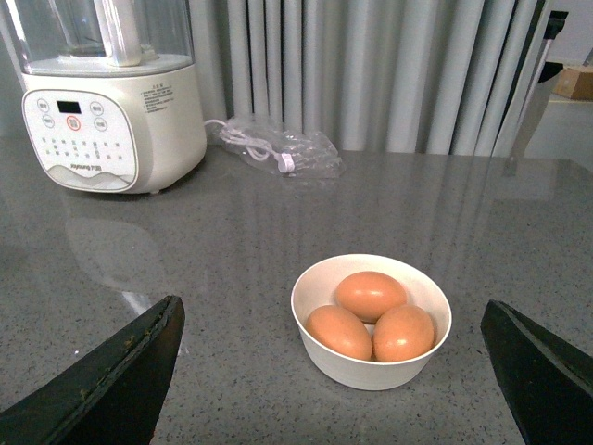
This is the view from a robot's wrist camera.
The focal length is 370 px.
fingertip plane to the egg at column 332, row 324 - 0.118 m
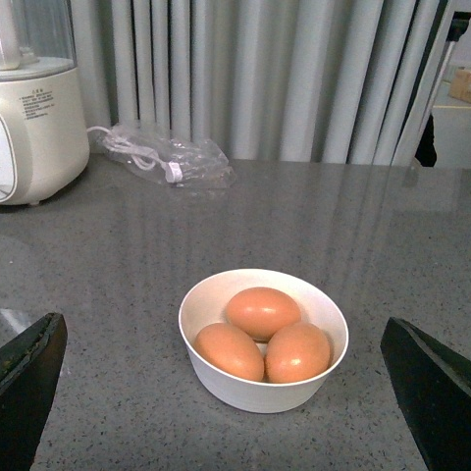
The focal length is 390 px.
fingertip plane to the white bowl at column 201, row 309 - 0.165 m
